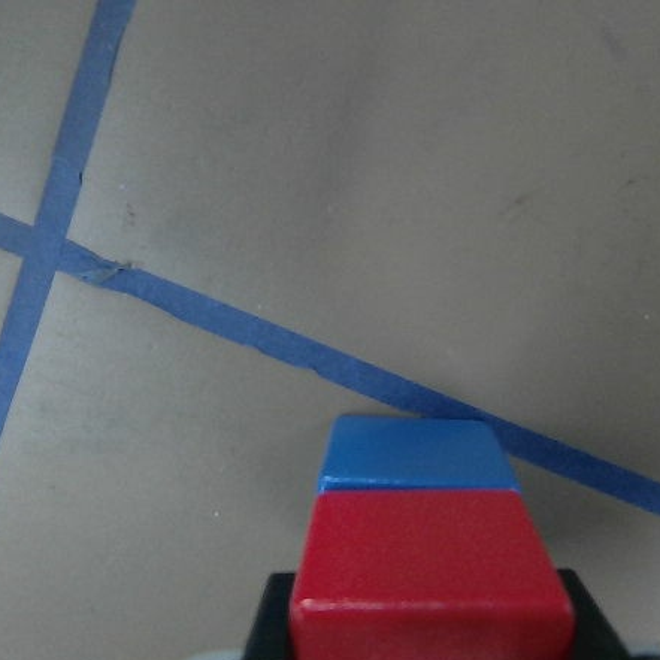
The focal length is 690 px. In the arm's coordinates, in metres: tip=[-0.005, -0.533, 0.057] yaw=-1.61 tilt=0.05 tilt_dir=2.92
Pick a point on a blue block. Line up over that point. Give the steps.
Blue block: at (374, 454)
Going straight down, the gripper lands at: (420, 610)
Error right in the image ≈ -0.010 m
Error up in the image ≈ 0.030 m
Image right, in the arm's axes = (cos(yaw), sin(yaw)) = (cos(-1.61), sin(-1.61)) = (-0.039, -0.999)
Image up, in the arm's axes = (-sin(yaw), cos(yaw)) = (0.999, -0.039)
Move = error right × image right + error up × image up = -0.010 × (-0.039, -0.999) + 0.030 × (0.999, -0.039) = (0.030, 0.009) m
Target = tip + move = (-0.005, -0.533) + (0.030, 0.009) = (0.025, -0.524) m
Length of the move = √(0.030² + 0.009²) = 0.031 m
Lined up to begin with (within 0.02 m)? 0.031 ≥ 0.02, so no
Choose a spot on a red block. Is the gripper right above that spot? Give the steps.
Red block: at (430, 608)
Going straight down, the gripper lands at: (420, 610)
Error right in the image ≈ 0.000 m
Error up in the image ≈ 0.020 m
Image right, in the arm's axes = (cos(yaw), sin(yaw)) = (cos(-1.61), sin(-1.61)) = (-0.039, -0.999)
Image up, in the arm's axes = (-sin(yaw), cos(yaw)) = (0.999, -0.039)
Move = error right × image right + error up × image up = 0.000 × (-0.039, -0.999) + 0.020 × (0.999, -0.039) = (0.020, -0.001) m
Target = tip + move = (-0.005, -0.533) + (0.020, -0.001) = (0.015, -0.534) m
Length of the move = √(0.020² + (-0.001)²) = 0.02002 m
Lined up (within 0.02 m)? 0.02002 ≥ 0.02, so no
